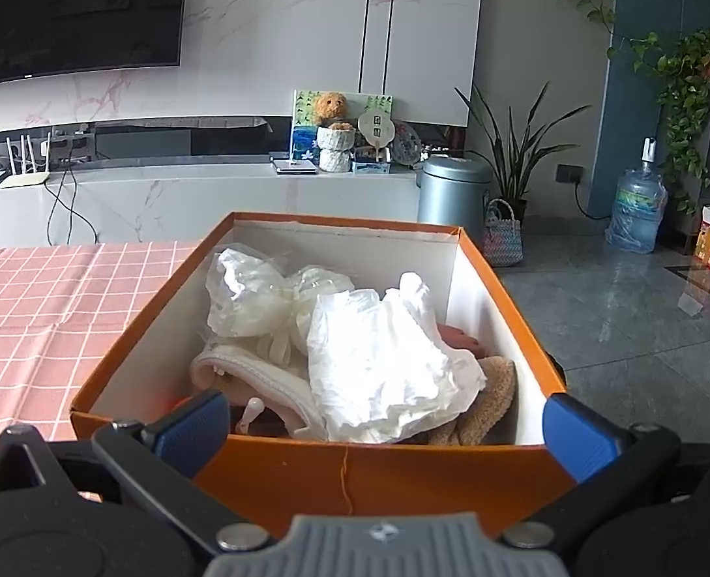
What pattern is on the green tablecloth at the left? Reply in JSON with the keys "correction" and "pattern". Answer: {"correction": "The cloth is pink, not green.", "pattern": "a grid of white lines"}
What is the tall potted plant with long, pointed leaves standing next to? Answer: A lidded metal bin
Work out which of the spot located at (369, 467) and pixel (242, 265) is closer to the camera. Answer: the spot located at (369, 467)
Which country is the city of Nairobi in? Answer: Kenya
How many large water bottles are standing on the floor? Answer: There is one large water bottle on the floor.
